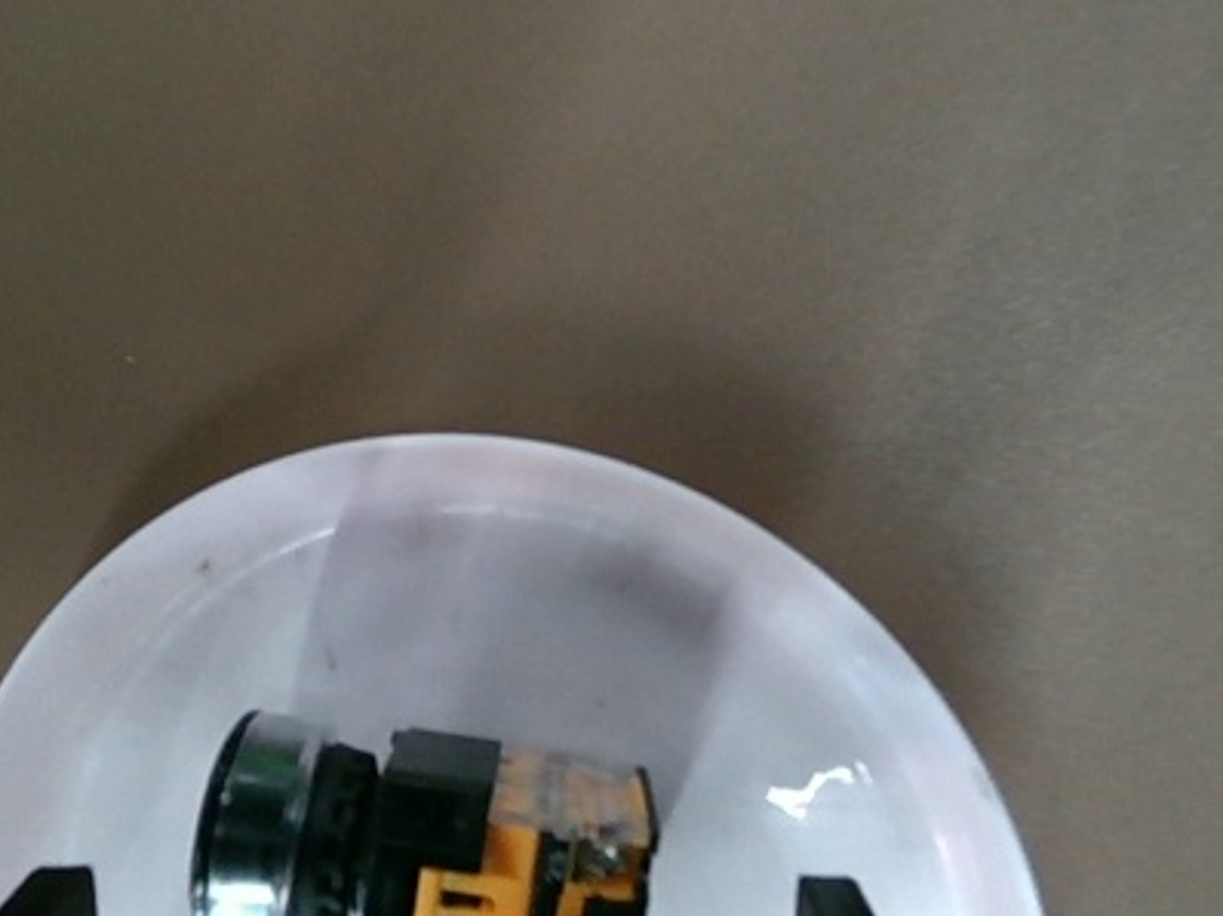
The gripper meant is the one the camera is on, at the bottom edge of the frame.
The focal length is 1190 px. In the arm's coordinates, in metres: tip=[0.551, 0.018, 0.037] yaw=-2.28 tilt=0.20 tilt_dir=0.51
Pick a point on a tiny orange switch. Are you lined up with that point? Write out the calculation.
Tiny orange switch: at (468, 871)
Where the gripper would land: (471, 882)
Gap right in the picture ~ -0.001 m
Gap up in the picture ~ 0.002 m
Picture right, in the arm's axes = (cos(yaw), sin(yaw)) = (cos(-2.28), sin(-2.28)) = (-0.651, -0.759)
Picture up, in the arm's axes = (-sin(yaw), cos(yaw)) = (0.759, -0.651)
Move = gap right * picture right + gap up * picture up = -0.001 * (-0.651, -0.759) + 0.002 * (0.759, -0.651) = (0.002, -0.001) m
Goal = tip + move = (0.551, 0.018) + (0.002, -0.001) = (0.553, 0.017) m
Length of the move = sqrt(0.002**2 + (-0.001)**2) = 0.002 m
Lined up (within 0.02 m)? 0.002 < 0.02, so yes
